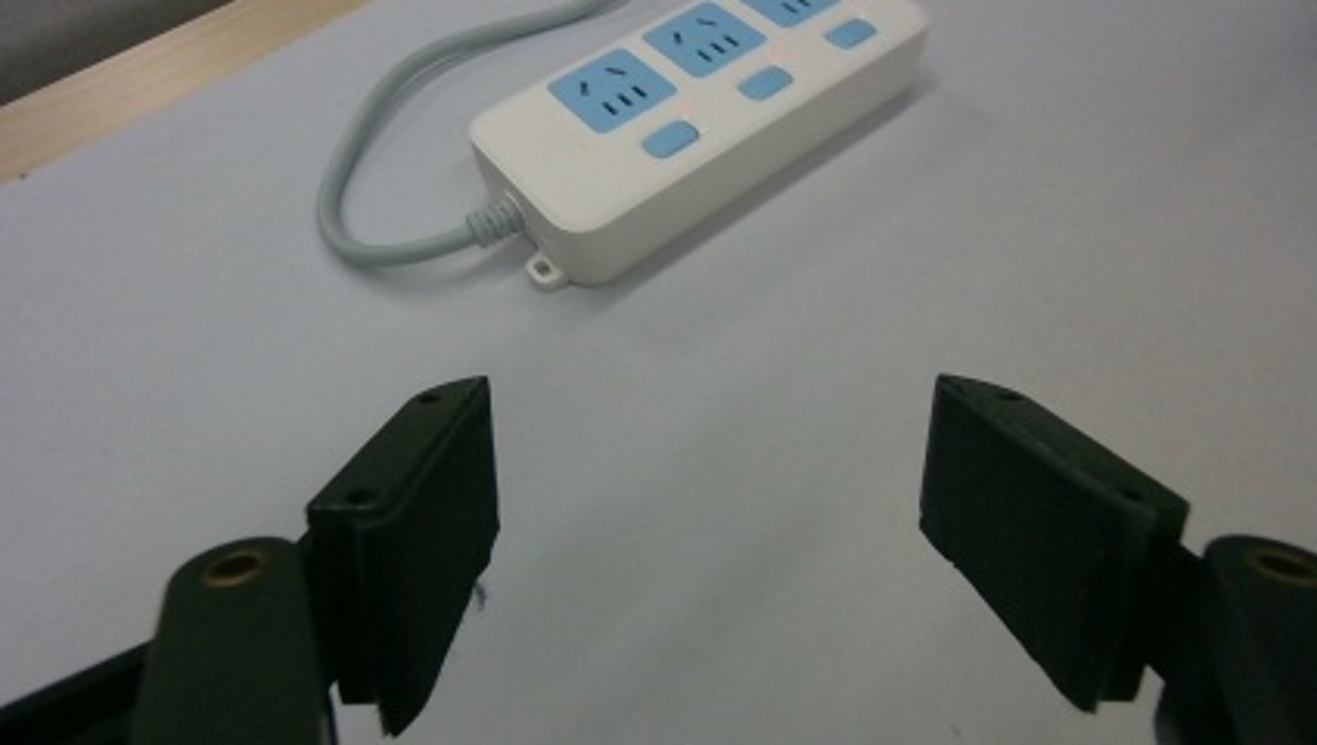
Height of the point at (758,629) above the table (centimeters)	0.0
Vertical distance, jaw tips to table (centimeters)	8.0
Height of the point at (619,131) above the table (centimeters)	3.1
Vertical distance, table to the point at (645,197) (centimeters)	3.0
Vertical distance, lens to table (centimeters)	18.2
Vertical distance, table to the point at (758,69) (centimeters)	3.2
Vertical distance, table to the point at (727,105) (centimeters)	3.1
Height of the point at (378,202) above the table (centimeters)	0.0
